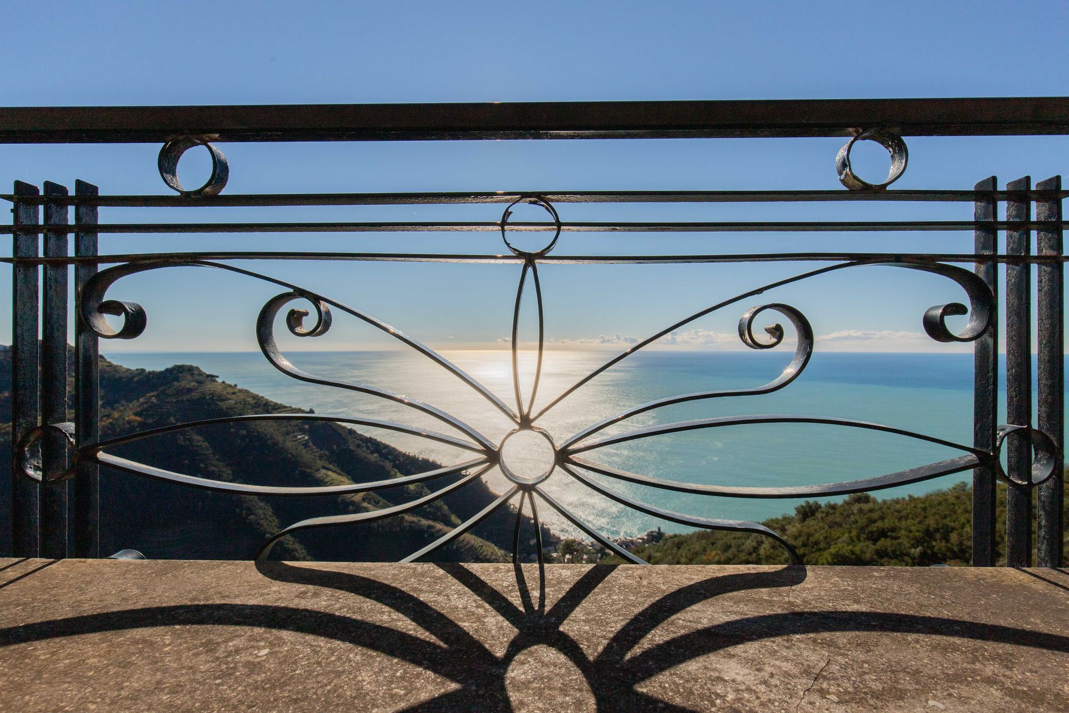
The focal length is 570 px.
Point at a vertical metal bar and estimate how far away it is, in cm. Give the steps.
Pixel: (1049, 374)
Edges: (1049, 179), (1052, 563)
Apparent span = √((1052 - 1049)² + (563 - 179)²) = 384 px
True span ≈ 52.4 cm
Depth = focal length × true span / apparent span = 570 × 52.4 / 384 = 77.8 cm
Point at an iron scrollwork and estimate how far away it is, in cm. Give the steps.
Pixel: (527, 414)
Edges: (86, 451), (1051, 444)
Apparent span = √((1051 - 86)² + (451 - 444)²) = 965 px
True span ≈ 131.9 cm
Depth = focal length × true span / apparent span = 570 × 131.9 / 965 = 77.9 cm
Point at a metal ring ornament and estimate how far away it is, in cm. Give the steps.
Pixel: (884, 142)
Edges: (838, 174), (905, 146)
Apparent span = √((905 - 838)² + (174 - 146)²) = 73 px
True span ≈ 9.6 cm
Depth = focal length × true span / apparent span = 570 × 9.6 / 73 = 75.0 cm
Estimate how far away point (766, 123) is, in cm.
74.7
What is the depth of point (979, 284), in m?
0.755
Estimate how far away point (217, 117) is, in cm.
75.7
